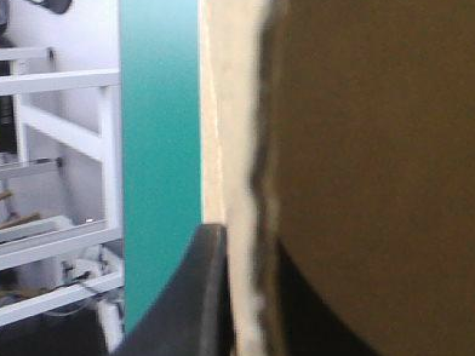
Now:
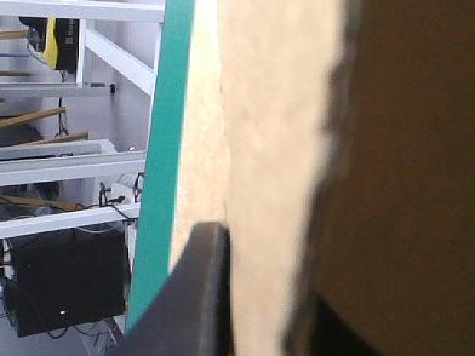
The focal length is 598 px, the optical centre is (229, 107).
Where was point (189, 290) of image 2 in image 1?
on the gripper
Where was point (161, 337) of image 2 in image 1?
on the gripper
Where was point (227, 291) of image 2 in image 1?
on the gripper
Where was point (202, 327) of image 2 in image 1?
on the gripper
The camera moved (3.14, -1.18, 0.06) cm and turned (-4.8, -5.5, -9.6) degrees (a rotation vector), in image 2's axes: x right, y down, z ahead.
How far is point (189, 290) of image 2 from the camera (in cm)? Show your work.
Match in image 1: it moves with the camera, so can't triangulate
Depth ≈ 8.9 cm
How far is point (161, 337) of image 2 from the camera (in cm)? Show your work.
Match in image 1: it moves with the camera, so can't triangulate
Depth ≈ 7.7 cm
